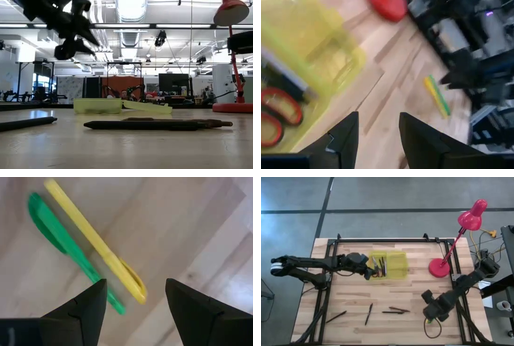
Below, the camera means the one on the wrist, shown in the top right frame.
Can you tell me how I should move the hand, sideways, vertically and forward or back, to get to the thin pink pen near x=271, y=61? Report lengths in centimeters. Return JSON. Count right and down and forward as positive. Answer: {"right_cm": -13.9, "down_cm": -1.5, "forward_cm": 12.9}
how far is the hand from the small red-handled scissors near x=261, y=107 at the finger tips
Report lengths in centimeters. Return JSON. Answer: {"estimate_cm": 17.2}
